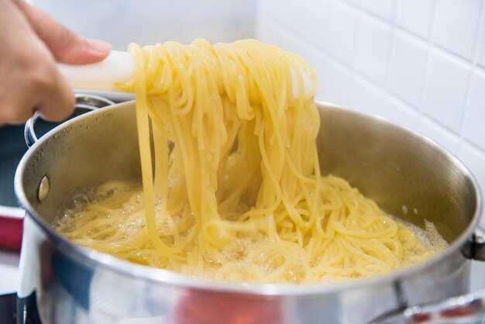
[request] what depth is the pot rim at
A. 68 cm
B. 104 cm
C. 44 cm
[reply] C.
